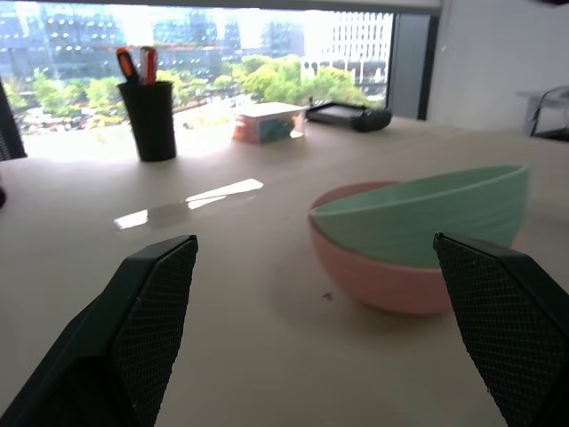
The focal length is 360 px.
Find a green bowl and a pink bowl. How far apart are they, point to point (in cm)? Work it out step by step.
Green bowl: pixel (388, 224), depth: about 18.9 cm
Pink bowl: pixel (397, 282), depth: about 19.6 cm
Difference across the image: about 3.3 cm
Depth difference = 19.6 - 18.9 = 0.7 cm
Total distance = sqrt(difference across the image^2 + depth difference^2) = sqrt(3.3^2 + 0.7^2) = 3.4 cm
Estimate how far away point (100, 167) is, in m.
0.55
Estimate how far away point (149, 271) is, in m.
0.07
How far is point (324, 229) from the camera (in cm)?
21.0
